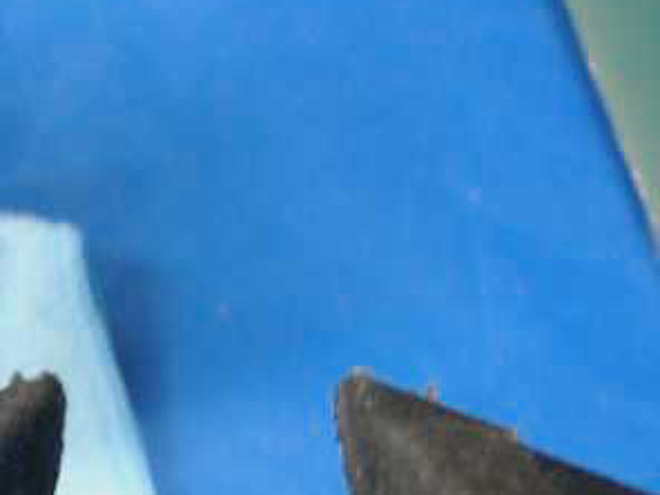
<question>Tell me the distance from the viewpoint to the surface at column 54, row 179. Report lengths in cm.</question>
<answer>31.2</answer>
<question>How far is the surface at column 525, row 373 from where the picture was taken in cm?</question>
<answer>32.0</answer>
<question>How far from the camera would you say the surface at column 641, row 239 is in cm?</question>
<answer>33.8</answer>
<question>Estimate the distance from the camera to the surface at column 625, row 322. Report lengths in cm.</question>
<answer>33.0</answer>
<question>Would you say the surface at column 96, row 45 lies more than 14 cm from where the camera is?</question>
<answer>yes</answer>
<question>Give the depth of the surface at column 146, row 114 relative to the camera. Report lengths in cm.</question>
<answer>32.2</answer>
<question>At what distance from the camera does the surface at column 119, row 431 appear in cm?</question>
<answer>29.5</answer>
